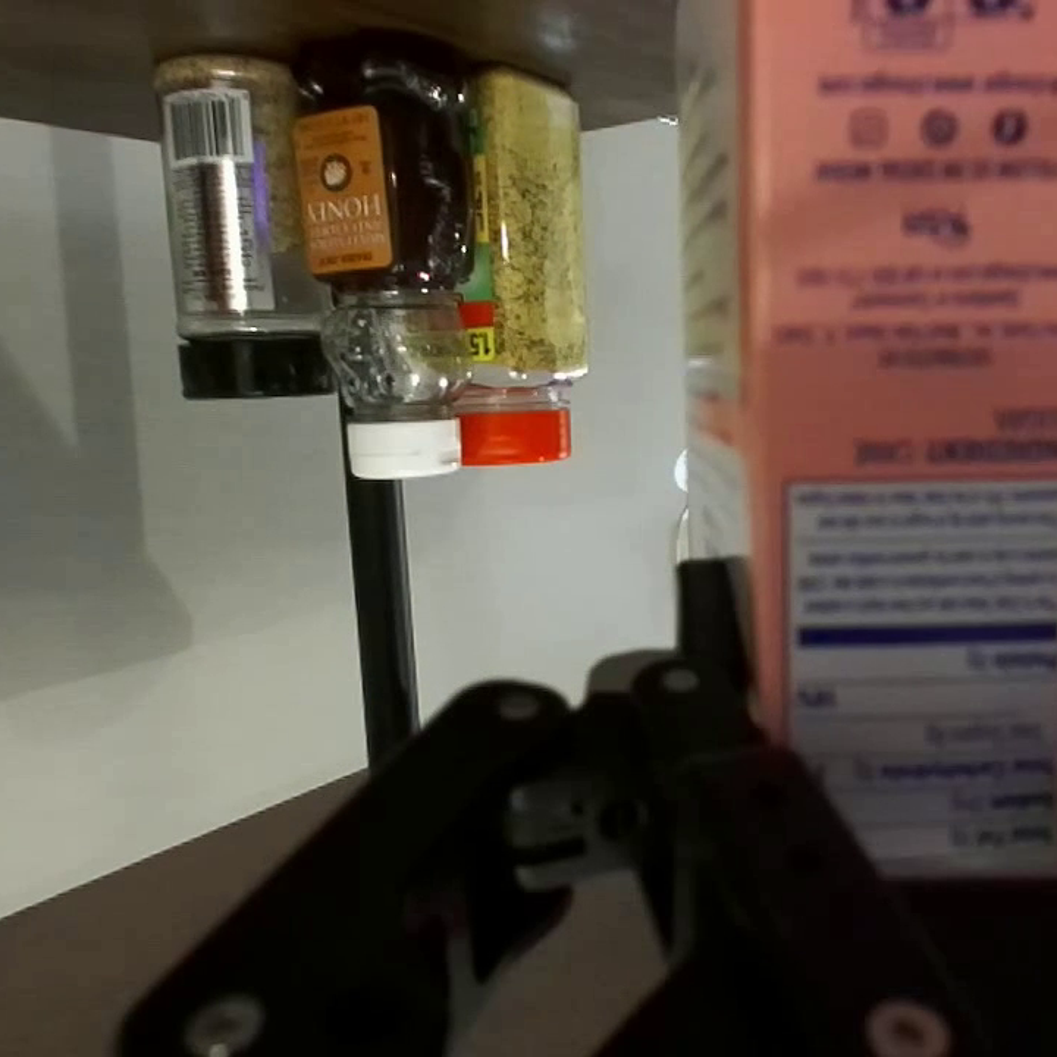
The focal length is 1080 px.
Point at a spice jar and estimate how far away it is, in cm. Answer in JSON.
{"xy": [226, 93], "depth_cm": 36.9}
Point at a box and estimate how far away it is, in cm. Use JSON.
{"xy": [899, 122], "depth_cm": 10.8}
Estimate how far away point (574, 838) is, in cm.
11.9
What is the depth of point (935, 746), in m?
0.12
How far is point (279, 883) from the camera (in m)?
0.09
